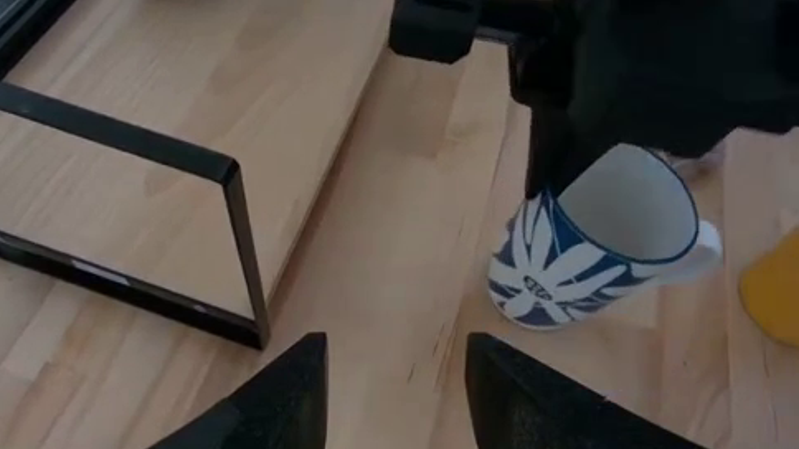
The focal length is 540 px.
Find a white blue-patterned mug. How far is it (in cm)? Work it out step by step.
Pixel: (638, 215)
Edges: (498, 307), (689, 191)
Apparent span = √((689 − 498)² + (307 − 191)²) = 223 px
Actual span ≈ 12.6 cm
Distance = focal length × actual span ÷ apparent span = 540 × 12.6 ÷ 223 = 30.5 cm
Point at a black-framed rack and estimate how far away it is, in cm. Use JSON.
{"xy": [14, 99], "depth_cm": 17.9}
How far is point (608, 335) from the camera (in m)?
0.36
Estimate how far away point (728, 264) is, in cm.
39.9
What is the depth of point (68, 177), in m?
0.33
